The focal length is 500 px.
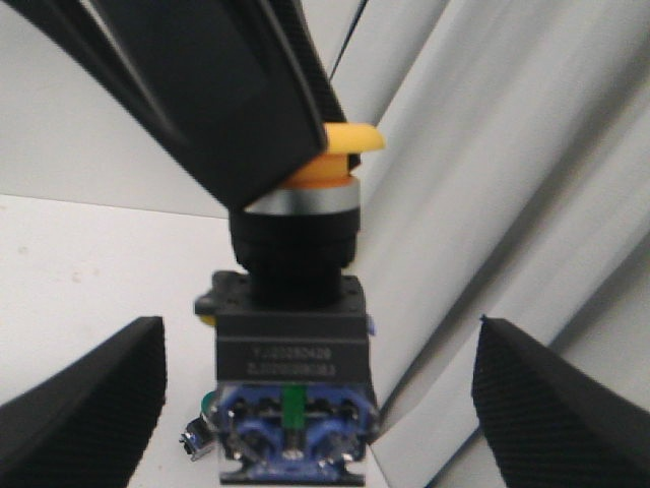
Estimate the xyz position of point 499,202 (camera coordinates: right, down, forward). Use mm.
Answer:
(179, -30, 507)

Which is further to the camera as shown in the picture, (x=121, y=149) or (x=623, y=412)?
(x=121, y=149)

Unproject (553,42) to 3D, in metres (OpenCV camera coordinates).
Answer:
(0.215, -0.177, 0.470)

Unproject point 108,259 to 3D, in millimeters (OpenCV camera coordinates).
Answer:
(-306, 40, 722)

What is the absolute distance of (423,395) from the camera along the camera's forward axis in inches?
23.10

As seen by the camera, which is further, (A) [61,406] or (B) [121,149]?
(B) [121,149]

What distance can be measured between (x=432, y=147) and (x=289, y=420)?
1.802 ft

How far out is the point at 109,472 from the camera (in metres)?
0.089

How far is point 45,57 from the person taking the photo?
2.026 ft

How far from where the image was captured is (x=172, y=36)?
75 mm

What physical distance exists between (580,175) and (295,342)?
443 mm

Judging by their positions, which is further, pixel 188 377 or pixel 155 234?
pixel 155 234

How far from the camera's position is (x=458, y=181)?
56.0 cm

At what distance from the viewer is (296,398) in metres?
0.096

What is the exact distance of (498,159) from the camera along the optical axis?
511mm

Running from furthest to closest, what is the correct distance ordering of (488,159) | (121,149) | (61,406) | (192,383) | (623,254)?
(121,149) > (192,383) > (488,159) > (623,254) > (61,406)

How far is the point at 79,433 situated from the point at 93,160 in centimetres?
73.4

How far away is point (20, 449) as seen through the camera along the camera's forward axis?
6.3 cm

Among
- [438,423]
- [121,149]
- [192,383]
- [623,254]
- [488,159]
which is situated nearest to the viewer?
[623,254]

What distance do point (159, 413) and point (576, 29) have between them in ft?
1.577

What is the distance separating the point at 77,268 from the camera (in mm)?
685

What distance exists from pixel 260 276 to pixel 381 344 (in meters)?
0.581
